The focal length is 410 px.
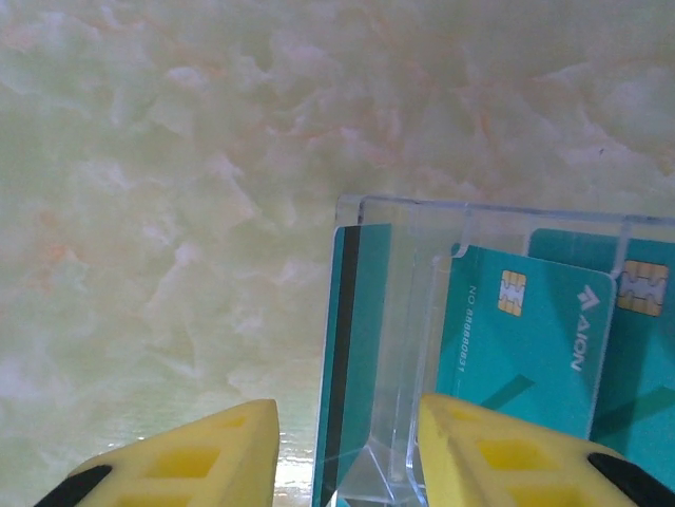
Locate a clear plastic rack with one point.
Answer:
[495,212]

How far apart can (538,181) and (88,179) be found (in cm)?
16.8

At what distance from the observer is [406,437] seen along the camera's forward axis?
0.551 ft

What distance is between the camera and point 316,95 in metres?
0.148

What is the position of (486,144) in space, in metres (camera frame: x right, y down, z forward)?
(0.055, -0.041, 0.153)

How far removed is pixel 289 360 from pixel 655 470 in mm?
115

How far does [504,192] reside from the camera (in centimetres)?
15.5

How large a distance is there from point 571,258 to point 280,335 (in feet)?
0.343

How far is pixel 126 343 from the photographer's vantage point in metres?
0.158

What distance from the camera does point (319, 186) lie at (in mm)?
152

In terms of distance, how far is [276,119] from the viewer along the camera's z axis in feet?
0.487

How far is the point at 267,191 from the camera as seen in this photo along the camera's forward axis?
0.499 feet

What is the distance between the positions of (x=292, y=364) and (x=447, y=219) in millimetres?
82

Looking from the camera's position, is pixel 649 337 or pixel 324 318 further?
pixel 324 318

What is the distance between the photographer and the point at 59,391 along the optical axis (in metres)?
0.159

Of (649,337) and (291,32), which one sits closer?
(649,337)

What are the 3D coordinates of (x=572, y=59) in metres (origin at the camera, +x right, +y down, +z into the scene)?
(0.085, -0.071, 0.150)
